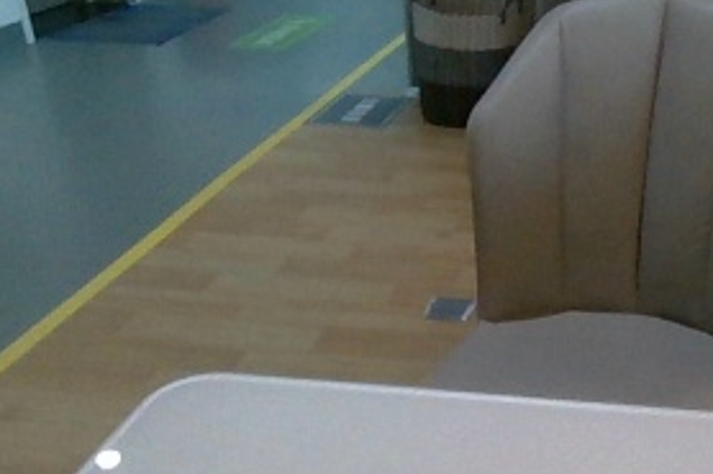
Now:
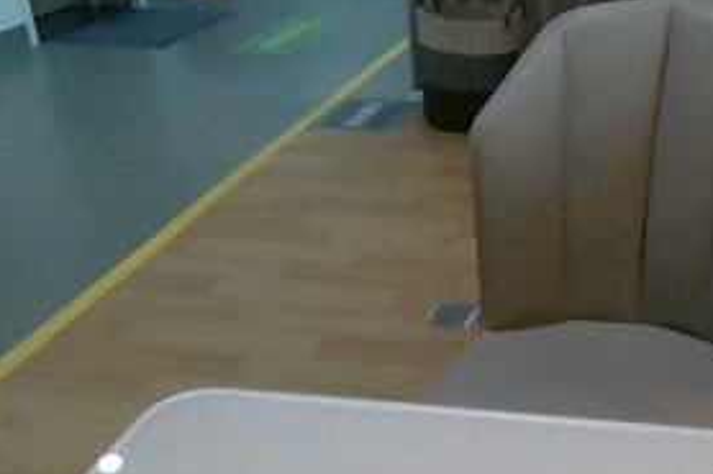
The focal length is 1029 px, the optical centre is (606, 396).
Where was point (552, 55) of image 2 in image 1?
[548, 47]
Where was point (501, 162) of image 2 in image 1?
[497, 154]
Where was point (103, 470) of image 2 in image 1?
[101, 462]
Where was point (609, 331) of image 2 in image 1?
[606, 321]
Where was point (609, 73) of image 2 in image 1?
[605, 64]
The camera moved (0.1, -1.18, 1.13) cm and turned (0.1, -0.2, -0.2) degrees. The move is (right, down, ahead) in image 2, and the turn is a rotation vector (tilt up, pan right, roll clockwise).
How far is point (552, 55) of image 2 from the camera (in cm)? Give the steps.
Same point in image 1: (548, 47)
Lens distortion: small
With the camera's turn undone = (548, 47) rotated by (-0.1, 0.2, 0.2) degrees = (553, 49)
Shift in y = 49 - 55 = -6 px, too small to triangulate
Depth ≈ 142.8 cm
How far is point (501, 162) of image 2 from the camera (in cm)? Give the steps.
Same point in image 1: (497, 154)
Lens distortion: small
With the camera's turn undone = (497, 154) rotated by (-0.1, 0.2, 0.2) degrees = (502, 156)
Shift in y = 156 - 162 = -6 px, too small to triangulate
Depth ≈ 143.1 cm
